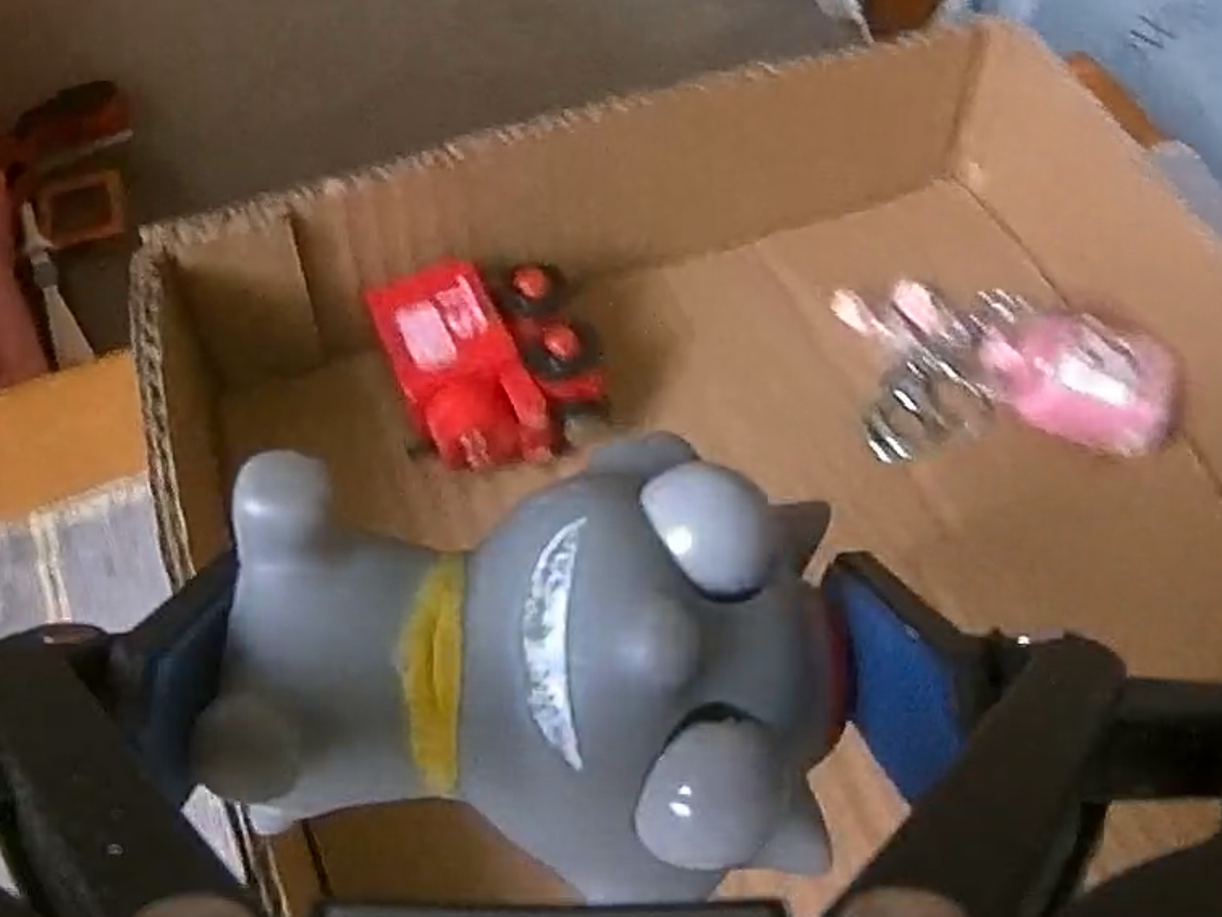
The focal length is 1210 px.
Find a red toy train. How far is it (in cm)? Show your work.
Location: (493, 372)
Opposite edges: (460, 261), (529, 460)
Span in pixels = √((529 − 460)² + (460 − 261)²) = 211 px
Real span ≈ 5.3 cm
Distance from the camera = focal length × real span ÷ span in pixels = 1210 × 5.3 ÷ 211 = 30.4 cm
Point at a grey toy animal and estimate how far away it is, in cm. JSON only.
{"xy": [627, 680], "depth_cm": 11.0}
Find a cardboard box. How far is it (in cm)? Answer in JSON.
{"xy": [708, 212], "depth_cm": 34.0}
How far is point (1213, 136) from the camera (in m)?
0.566
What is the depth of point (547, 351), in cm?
28.8
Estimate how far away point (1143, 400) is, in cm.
28.5
